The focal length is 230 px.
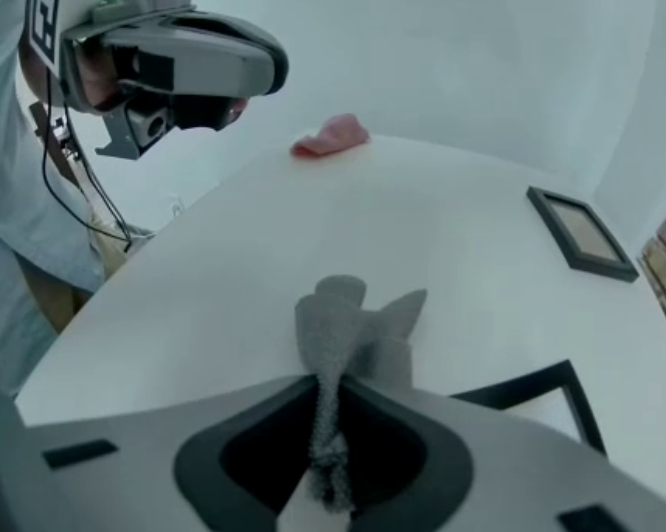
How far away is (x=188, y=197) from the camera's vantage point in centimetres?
91.5

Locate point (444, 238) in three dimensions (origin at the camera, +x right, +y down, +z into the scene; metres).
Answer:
(0.107, -0.026, 0.212)

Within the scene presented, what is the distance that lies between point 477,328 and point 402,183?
0.685 ft

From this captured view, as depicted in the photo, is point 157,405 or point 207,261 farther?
point 207,261

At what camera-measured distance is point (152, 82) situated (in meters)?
0.085

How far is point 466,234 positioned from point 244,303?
213 mm

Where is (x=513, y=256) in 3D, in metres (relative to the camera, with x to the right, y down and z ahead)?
(0.172, -0.008, 0.194)

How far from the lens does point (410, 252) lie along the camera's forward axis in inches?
7.84

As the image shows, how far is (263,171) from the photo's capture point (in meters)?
0.326

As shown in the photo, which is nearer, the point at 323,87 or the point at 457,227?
the point at 457,227

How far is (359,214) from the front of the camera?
0.786 feet

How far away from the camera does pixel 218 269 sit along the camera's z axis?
18.8cm

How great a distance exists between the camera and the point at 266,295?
16.9cm

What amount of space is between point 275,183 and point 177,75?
8.27 inches

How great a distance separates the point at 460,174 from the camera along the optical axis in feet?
1.041

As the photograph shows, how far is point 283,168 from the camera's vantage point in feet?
1.080

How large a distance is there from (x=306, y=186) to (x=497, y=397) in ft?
0.915

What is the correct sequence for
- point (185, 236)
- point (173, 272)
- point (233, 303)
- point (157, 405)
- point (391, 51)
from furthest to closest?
point (391, 51)
point (185, 236)
point (173, 272)
point (233, 303)
point (157, 405)

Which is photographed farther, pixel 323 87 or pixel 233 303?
pixel 323 87

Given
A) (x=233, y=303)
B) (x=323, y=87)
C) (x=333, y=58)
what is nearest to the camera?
(x=233, y=303)

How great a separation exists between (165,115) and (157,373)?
0.622 ft

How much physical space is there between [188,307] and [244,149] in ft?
2.237

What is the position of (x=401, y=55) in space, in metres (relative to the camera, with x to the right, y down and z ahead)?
(0.149, -0.443, 0.382)
